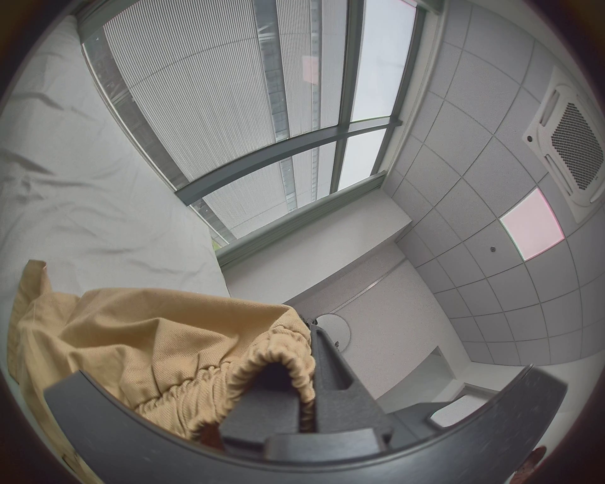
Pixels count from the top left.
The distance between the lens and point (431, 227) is 2.0 m.
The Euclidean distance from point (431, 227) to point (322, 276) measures 1.7 m.
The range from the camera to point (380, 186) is 2.5 m.
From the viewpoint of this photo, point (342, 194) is 2.2 m away.
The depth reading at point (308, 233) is 2.2 m.
